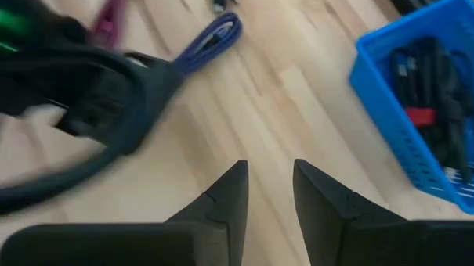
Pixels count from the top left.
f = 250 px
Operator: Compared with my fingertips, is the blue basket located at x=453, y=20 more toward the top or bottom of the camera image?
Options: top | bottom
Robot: top
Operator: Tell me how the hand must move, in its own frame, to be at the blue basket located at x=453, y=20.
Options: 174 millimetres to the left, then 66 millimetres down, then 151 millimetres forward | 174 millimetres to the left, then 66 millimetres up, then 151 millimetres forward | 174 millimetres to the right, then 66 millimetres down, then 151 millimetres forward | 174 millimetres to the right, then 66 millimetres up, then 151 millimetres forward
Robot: 174 millimetres to the right, then 66 millimetres up, then 151 millimetres forward
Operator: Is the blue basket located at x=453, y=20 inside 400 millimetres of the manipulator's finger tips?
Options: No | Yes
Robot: Yes
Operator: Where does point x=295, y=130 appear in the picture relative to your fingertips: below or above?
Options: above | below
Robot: above
